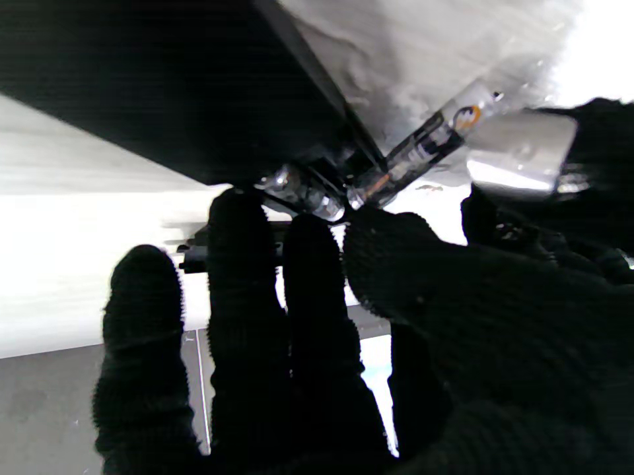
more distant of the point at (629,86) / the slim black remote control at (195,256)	slim black remote control at (195,256)
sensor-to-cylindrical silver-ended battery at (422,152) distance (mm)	88
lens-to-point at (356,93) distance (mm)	83
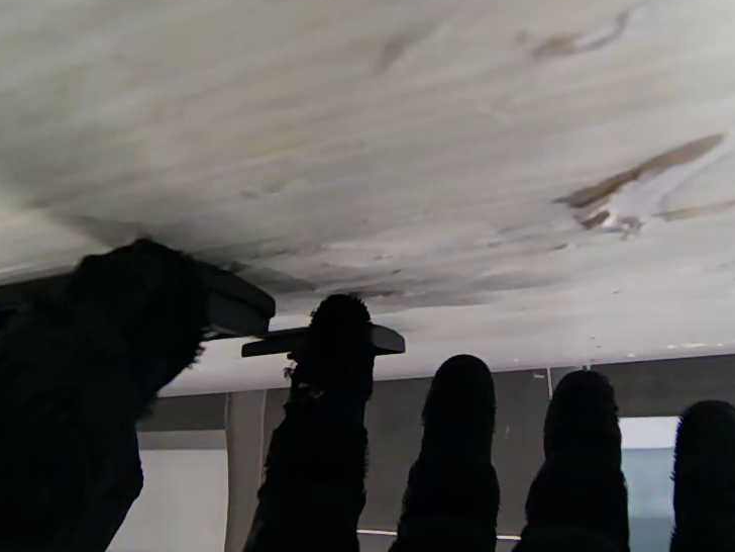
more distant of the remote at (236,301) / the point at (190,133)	remote at (236,301)
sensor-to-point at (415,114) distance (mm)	63
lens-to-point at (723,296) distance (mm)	163
